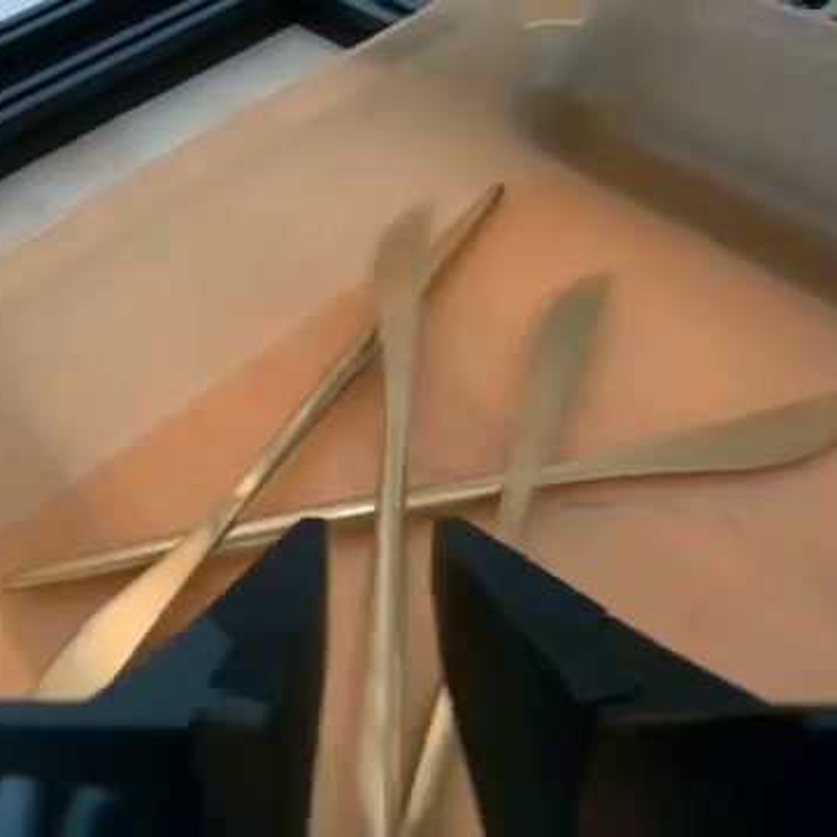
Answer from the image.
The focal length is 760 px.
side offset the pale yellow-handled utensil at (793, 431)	right: 11.3 centimetres
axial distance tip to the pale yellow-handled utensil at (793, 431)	8.4 centimetres
